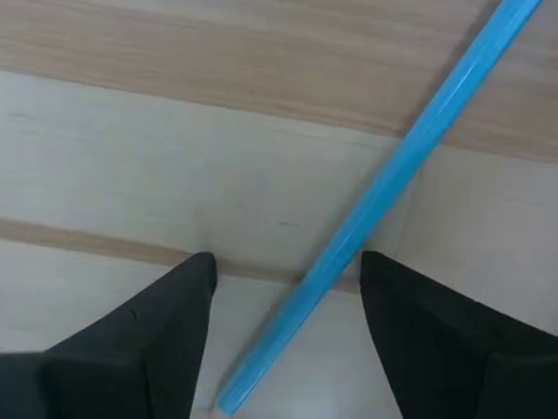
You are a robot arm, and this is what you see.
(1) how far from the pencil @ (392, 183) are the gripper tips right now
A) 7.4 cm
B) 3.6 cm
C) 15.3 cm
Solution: B
